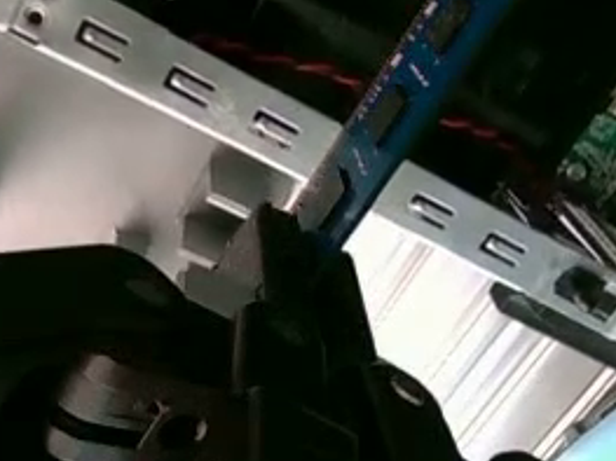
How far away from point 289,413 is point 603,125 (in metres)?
0.326

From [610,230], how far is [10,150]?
0.819ft

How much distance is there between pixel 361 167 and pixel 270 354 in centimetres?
5.3

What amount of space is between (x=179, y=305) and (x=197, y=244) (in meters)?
0.260

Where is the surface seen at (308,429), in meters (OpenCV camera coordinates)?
(0.000, 0.021, 0.098)

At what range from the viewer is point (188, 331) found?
0.386 feet

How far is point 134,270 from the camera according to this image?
11.9 cm

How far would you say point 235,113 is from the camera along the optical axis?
0.722 ft

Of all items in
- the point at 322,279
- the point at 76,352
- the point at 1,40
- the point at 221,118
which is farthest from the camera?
the point at 1,40

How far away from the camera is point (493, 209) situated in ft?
0.771

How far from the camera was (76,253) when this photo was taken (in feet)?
0.375

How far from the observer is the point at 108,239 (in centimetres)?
40.7

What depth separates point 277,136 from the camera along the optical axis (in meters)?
0.223

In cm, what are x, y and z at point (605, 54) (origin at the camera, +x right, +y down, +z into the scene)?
(9.9, -5.8, 32.8)

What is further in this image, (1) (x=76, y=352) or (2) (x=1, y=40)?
(2) (x=1, y=40)

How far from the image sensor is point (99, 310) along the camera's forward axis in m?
0.107

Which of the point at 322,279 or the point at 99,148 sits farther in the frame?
the point at 99,148

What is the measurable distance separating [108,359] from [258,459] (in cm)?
2.6

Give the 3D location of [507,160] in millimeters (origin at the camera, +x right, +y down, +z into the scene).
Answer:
(51, -18, 251)

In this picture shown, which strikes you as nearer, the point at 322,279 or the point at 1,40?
the point at 322,279

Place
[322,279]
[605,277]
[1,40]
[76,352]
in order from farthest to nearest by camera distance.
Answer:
[1,40] → [605,277] → [322,279] → [76,352]

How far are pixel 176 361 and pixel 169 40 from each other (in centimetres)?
11.7

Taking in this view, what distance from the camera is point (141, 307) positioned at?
0.112 metres
